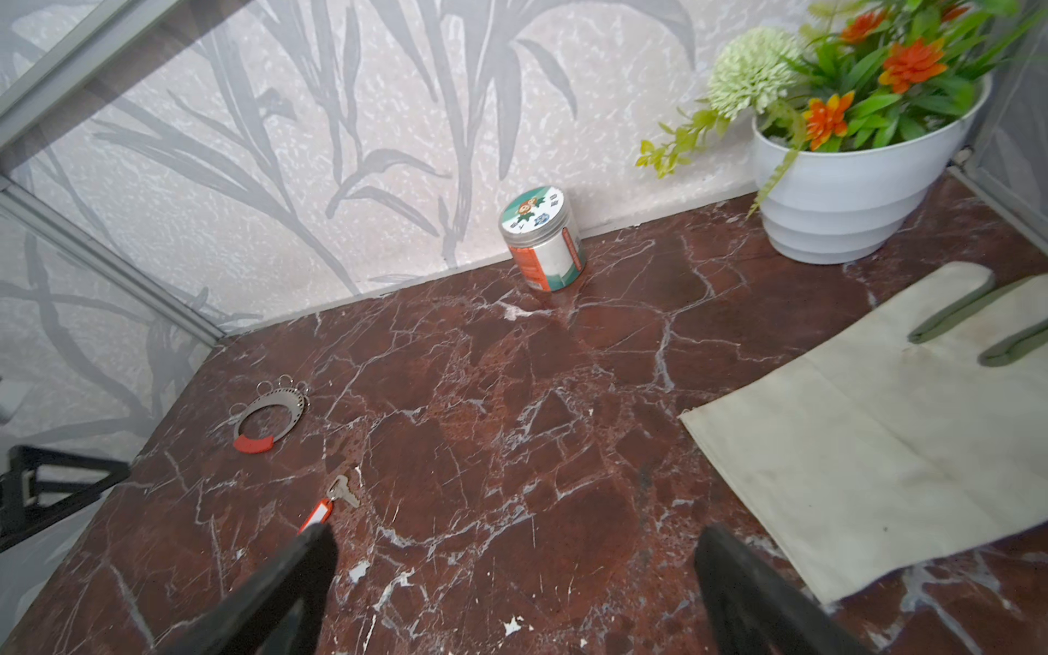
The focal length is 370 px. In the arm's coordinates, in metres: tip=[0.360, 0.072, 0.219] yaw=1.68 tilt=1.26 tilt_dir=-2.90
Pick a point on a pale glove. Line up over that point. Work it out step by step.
Pale glove: pixel (850, 442)
Going straight down, the gripper lands at: (636, 640)
Error right in the picture ~ 0.165 m
Error up in the picture ~ 0.088 m
Picture right, in the arm's axes = (cos(yaw), sin(yaw)) = (cos(1.68), sin(1.68)) = (-0.109, 0.994)
Picture up, in the arm's axes = (-sin(yaw), cos(yaw)) = (-0.994, -0.109)
Move = error right * picture right + error up * picture up = 0.165 * (-0.109, 0.994) + 0.088 * (-0.994, -0.109) = (-0.105, 0.154) m
Goal = tip + move = (0.360, 0.072) + (-0.105, 0.154) = (0.255, 0.226) m
Distance to move = sqrt((-0.105)**2 + 0.154**2) = 0.186 m
Lined up before moving (within 0.02 m)? 0.186 >= 0.02, so no
